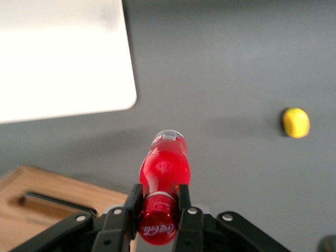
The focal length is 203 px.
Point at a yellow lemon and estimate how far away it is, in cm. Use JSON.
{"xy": [296, 122], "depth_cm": 49.7}
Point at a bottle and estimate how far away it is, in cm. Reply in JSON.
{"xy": [163, 167], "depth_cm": 16.7}
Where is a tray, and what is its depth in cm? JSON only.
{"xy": [63, 57], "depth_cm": 45.8}
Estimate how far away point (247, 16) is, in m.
0.452
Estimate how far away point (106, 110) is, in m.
0.500
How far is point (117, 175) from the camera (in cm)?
56.2
